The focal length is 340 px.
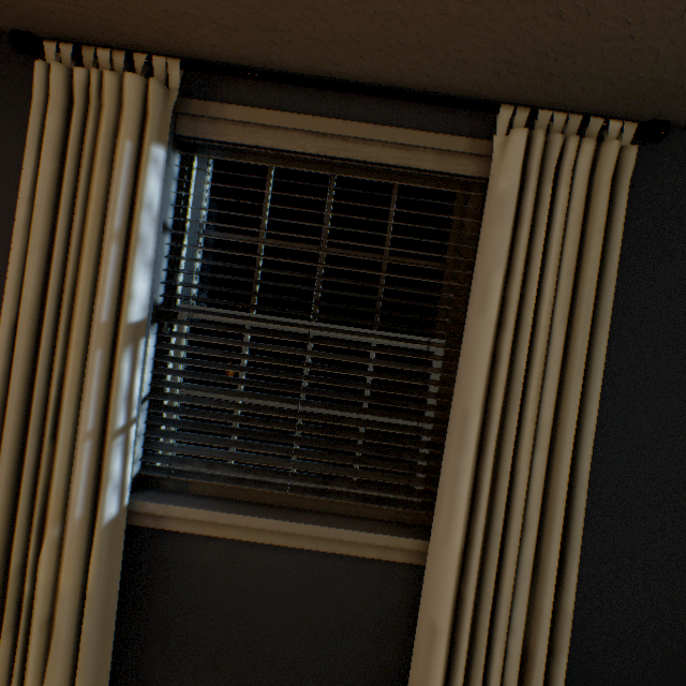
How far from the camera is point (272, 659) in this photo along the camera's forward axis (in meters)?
1.34

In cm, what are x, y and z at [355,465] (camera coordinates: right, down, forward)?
(5, 50, 140)

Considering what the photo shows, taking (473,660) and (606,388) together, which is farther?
(606,388)

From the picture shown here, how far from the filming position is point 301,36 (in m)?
1.10

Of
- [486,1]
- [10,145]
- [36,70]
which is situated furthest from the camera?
[10,145]

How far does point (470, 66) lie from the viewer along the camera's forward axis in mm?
1129

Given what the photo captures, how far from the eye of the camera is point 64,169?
3.66ft

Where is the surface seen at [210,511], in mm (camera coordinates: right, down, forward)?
(-491, 626, 1272)

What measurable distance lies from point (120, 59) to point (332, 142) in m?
0.75

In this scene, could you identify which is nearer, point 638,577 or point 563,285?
point 563,285

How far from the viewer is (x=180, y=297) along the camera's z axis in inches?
51.5

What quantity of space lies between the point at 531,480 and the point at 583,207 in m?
0.91

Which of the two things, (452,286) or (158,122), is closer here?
(158,122)

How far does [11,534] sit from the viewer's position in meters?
1.13

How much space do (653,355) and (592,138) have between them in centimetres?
82

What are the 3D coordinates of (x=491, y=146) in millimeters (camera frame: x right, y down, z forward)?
(546, -723, 1261)

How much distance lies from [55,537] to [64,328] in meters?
0.68

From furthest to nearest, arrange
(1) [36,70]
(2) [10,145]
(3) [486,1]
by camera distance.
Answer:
(2) [10,145]
(1) [36,70]
(3) [486,1]

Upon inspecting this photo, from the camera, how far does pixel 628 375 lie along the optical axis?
51.1 inches

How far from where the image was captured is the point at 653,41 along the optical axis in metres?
0.96

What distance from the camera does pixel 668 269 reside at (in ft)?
4.22

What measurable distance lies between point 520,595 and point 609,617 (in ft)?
1.87

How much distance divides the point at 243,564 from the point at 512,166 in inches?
67.4
